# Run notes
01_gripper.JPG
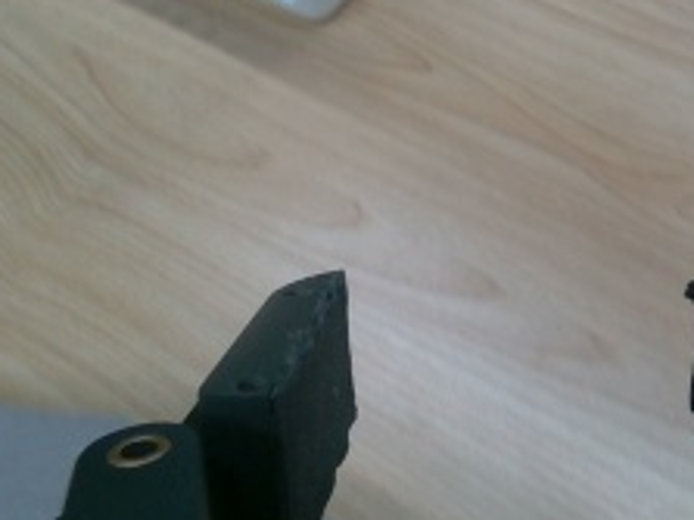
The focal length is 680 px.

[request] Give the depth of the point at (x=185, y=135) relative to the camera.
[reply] Approximately 24.9 centimeters.
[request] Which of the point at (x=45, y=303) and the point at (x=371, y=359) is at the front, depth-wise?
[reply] The point at (x=371, y=359).
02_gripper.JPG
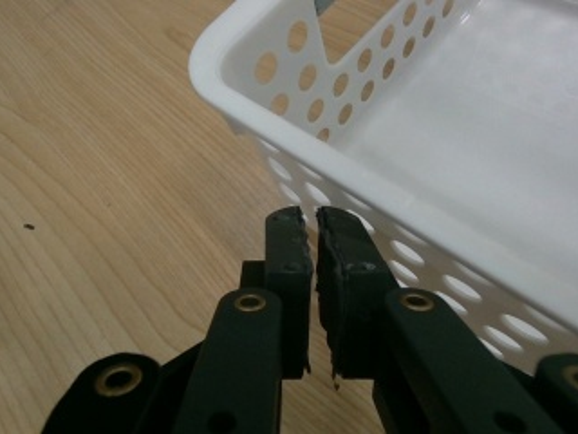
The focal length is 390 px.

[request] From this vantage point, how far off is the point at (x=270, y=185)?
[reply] Approximately 16.5 centimeters.
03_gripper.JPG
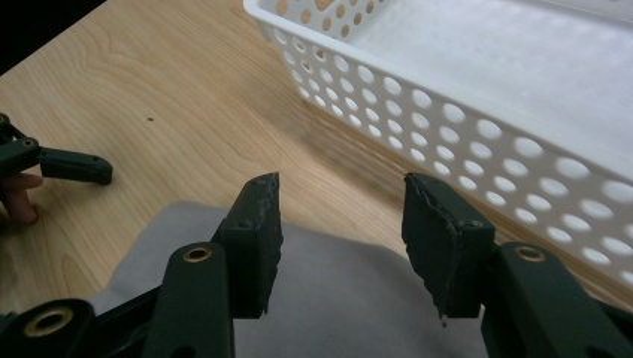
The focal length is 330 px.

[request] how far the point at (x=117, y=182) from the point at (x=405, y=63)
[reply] Approximately 22.1 centimeters.
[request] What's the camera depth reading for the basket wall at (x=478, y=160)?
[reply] Approximately 13.8 centimeters.
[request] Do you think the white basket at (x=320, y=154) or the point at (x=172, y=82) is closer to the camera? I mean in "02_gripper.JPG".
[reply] The white basket at (x=320, y=154).
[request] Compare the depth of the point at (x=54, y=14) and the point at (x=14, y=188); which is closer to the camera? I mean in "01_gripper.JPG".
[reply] The point at (x=14, y=188).
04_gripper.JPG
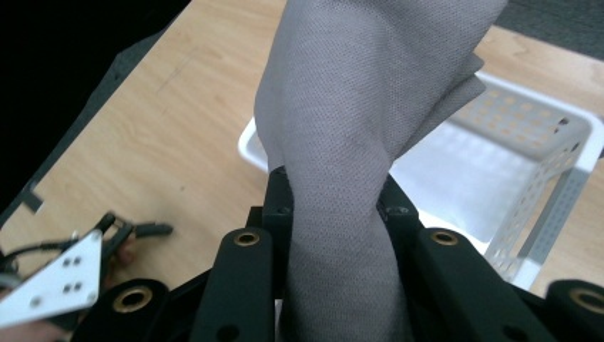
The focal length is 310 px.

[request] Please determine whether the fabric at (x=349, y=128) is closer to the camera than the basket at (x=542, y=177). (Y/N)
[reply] Y.
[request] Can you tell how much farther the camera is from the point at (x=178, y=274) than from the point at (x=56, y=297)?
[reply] Approximately 11.8 centimeters.
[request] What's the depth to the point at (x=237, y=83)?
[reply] Approximately 42.7 centimeters.
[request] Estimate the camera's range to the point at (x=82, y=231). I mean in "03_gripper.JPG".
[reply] Approximately 22.0 centimeters.
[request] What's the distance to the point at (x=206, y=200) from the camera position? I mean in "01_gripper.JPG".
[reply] Approximately 23.3 centimeters.
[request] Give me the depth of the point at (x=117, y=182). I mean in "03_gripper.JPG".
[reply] Approximately 23.4 centimeters.
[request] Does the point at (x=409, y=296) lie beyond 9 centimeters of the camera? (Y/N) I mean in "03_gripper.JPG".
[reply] Y.
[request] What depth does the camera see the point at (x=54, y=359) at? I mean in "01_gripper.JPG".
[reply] Approximately 21.6 centimeters.
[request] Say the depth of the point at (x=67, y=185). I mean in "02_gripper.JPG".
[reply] Approximately 18.7 centimeters.
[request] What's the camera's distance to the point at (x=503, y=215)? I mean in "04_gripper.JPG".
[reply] Approximately 29.8 centimeters.
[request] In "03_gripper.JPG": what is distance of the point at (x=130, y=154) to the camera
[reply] Approximately 24.4 centimeters.
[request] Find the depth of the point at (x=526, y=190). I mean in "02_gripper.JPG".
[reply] Approximately 14.3 centimeters.
